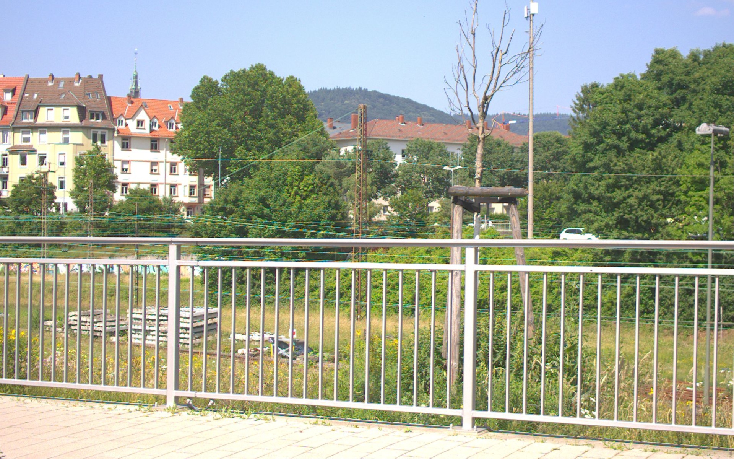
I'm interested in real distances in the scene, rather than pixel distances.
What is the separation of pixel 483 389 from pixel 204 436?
1.96 m

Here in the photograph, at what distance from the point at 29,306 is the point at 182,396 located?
1696mm

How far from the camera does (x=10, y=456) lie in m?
8.30

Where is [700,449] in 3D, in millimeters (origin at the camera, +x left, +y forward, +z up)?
(-2282, 8891, -1514)

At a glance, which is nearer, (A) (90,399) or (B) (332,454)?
(B) (332,454)

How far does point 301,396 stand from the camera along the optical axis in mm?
11529

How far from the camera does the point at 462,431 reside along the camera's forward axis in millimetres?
9437

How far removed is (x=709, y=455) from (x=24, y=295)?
18.1 feet

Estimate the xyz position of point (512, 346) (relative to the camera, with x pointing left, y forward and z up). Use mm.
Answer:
(-1234, 10936, -1006)

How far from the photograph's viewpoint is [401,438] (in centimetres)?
892

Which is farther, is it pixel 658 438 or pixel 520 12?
pixel 520 12

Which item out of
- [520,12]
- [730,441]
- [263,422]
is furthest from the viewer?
[520,12]

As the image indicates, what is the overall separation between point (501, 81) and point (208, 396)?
3529 mm

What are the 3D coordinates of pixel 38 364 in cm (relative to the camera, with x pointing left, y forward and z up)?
(268, 1078, -114)

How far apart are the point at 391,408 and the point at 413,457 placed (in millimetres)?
1094

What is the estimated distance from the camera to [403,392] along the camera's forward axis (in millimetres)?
10750

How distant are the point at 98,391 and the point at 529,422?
12.0 feet

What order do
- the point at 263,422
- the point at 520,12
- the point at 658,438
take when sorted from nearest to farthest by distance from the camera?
1. the point at 658,438
2. the point at 263,422
3. the point at 520,12

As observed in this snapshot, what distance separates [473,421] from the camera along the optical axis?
350 inches

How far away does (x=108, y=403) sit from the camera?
10966 millimetres

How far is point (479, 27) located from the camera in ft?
35.8

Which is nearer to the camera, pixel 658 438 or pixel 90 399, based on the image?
pixel 658 438

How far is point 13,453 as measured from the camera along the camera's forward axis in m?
8.49
